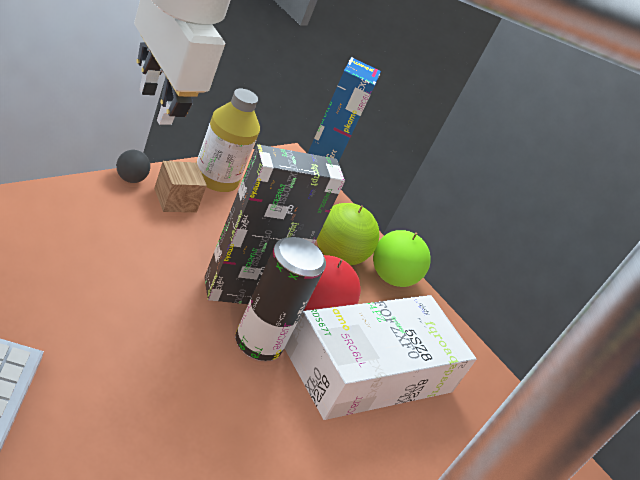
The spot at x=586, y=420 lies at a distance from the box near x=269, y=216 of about 0.46 metres.
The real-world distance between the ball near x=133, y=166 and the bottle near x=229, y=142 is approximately 0.12 metres.
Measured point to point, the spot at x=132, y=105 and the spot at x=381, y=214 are 1.17 metres apart.
